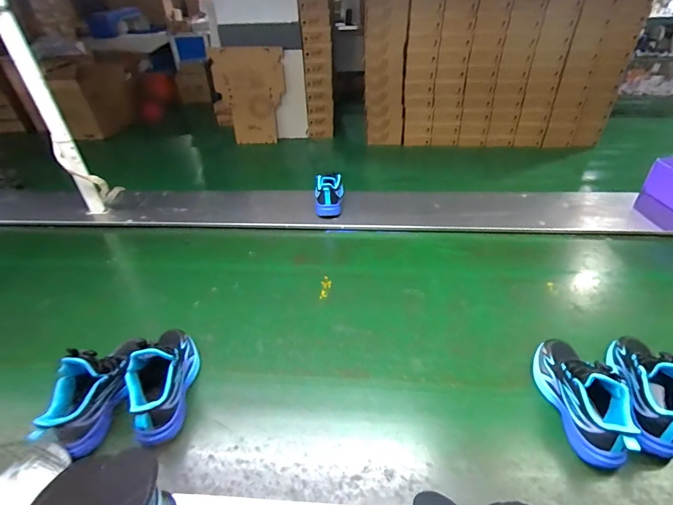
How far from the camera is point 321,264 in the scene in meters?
1.090

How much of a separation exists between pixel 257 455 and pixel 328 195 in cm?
76.6

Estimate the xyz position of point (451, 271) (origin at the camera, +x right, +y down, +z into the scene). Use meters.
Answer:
(0.323, 0.052, 1.052)

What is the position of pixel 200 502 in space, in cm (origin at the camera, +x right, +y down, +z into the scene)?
(-21.7, 40.0, 59.8)

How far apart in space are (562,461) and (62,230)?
1.439 m

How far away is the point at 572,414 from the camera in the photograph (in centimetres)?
66.9

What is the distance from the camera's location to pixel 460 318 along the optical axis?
35.78 inches

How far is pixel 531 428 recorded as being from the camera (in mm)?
712

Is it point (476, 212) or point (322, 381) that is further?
point (476, 212)

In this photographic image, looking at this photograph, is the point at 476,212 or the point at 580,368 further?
the point at 476,212

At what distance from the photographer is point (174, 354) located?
0.738 m

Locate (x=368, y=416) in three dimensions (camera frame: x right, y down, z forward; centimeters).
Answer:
(6.1, 31.5, 72.0)

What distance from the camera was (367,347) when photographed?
0.842 metres

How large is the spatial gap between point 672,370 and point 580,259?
0.471 m

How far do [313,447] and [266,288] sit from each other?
46.3 centimetres

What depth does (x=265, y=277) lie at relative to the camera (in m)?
1.064

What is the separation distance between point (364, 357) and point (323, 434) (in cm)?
18.5

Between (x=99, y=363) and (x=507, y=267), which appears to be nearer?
(x=99, y=363)

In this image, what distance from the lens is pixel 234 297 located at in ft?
3.283

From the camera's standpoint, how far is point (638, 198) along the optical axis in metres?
1.280

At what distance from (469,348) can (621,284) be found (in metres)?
0.511

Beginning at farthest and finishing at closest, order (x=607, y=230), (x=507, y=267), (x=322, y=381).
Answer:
(x=607, y=230) > (x=507, y=267) > (x=322, y=381)

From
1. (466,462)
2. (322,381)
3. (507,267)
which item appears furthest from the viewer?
(507,267)
